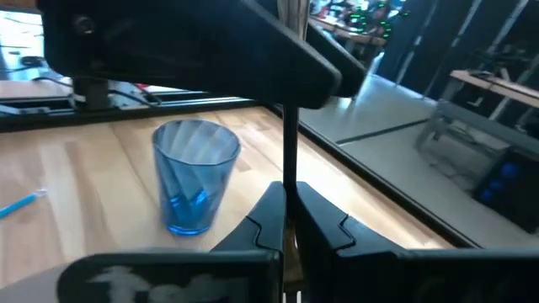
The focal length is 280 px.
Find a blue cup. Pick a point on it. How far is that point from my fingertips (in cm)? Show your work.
Where the fingertips would meet: at (294, 196), depth ~ 10.9 cm
Blue cup: at (197, 147), depth ~ 31.7 cm
Ahead = object depth - fingertip depth = 31.7 - 10.9 = 20.8 cm
Right of the fingertips ~ -9.1 cm
Down from the fingertips ~ -2.1 cm
Total distance = sqrt(ahead**2 + right**2 + down**2) = sqrt(20.8**2 + (-9.1)**2 + (-2.1)**2) = 22.8 cm
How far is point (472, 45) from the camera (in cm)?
357.7
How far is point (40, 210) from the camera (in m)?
0.30
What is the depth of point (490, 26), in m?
3.40
